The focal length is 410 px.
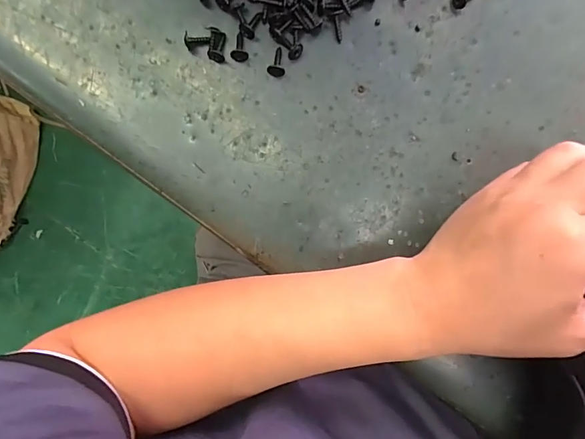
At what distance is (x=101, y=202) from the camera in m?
1.103

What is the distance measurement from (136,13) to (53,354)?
246 mm

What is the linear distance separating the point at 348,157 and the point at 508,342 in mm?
163

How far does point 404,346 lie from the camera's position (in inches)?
9.03

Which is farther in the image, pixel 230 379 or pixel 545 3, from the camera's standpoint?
pixel 545 3

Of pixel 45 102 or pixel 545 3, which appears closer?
pixel 545 3

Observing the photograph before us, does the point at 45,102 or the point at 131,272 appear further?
the point at 131,272

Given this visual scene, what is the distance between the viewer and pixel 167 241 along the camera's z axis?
109.2cm

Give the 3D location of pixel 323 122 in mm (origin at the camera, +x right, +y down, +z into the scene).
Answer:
(24, -72, 309)

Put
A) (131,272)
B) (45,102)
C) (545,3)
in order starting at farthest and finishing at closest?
(131,272) → (45,102) → (545,3)

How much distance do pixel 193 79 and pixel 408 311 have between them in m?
0.225

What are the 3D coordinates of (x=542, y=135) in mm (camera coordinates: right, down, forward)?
(184, -62, 303)

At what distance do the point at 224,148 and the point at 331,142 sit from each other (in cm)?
8.1

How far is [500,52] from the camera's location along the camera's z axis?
0.301 meters

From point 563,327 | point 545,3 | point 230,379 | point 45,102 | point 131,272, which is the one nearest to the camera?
point 563,327

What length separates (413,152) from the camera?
1.012ft

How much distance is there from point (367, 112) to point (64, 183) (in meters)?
1.022

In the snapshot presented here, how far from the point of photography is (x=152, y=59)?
12.27 inches

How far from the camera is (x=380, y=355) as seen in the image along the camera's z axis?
0.235 metres

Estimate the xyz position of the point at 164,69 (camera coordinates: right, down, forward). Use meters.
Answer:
(-0.097, -0.114, 0.312)

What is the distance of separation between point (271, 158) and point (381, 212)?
93 millimetres

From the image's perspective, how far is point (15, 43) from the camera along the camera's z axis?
31.5 centimetres

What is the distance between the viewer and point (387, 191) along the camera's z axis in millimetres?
311
